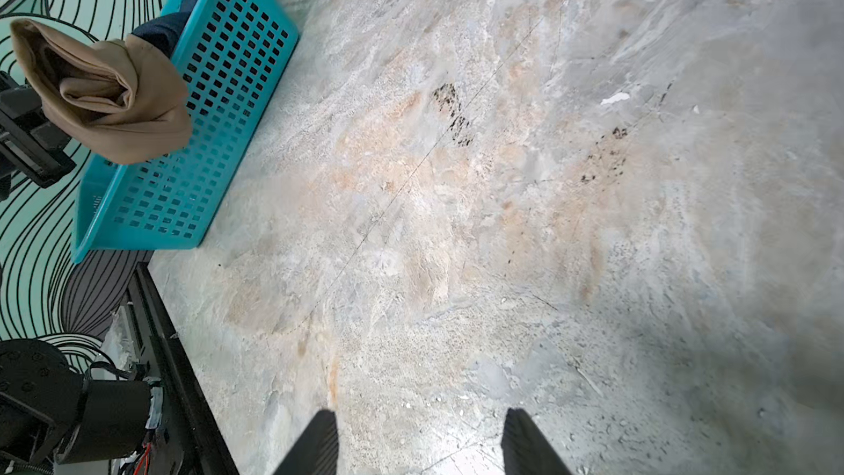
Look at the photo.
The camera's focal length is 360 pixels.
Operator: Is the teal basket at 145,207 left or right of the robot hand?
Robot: left
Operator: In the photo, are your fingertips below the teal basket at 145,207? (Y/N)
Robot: Y
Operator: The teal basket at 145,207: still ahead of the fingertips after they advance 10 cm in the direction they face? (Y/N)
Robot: Y
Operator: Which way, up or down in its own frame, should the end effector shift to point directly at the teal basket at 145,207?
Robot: down
